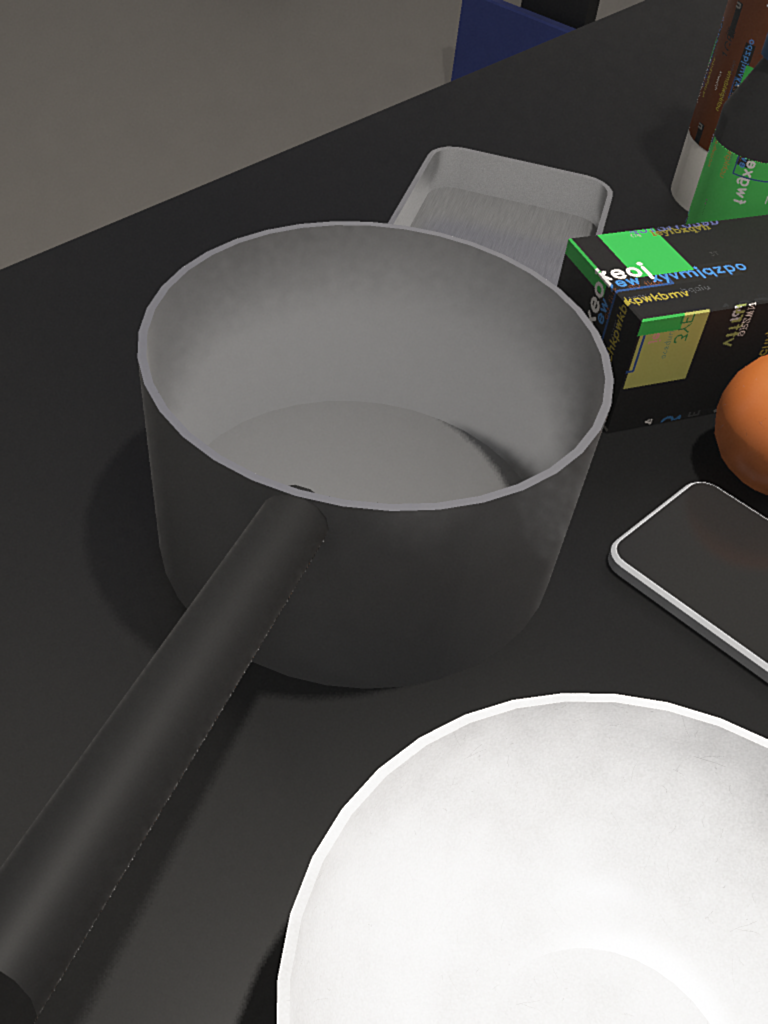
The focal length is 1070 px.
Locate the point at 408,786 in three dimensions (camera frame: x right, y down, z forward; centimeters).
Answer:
(0.7, 8.0, 31.4)

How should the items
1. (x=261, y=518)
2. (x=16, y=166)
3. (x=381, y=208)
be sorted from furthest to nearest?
(x=16, y=166)
(x=381, y=208)
(x=261, y=518)

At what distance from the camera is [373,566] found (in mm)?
344

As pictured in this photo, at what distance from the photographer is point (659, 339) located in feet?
1.572

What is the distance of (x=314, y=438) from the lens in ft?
1.587

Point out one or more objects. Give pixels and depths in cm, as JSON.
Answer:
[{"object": "pot", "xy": [340, 414], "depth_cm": 49.7}]

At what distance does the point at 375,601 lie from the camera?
35.7cm

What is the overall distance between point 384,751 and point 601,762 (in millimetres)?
78

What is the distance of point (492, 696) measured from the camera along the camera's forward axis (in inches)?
15.63

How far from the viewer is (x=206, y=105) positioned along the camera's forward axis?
260.6 centimetres

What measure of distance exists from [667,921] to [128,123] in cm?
249.7

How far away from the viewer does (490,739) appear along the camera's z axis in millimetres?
326

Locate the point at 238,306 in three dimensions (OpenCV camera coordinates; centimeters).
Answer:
(-6.0, -8.5, 44.4)

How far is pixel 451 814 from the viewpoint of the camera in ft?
1.074

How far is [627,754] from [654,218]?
0.429 m

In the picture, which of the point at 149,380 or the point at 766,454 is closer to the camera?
the point at 149,380

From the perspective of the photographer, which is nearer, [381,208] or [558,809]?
[558,809]

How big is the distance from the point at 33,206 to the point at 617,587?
6.731 feet
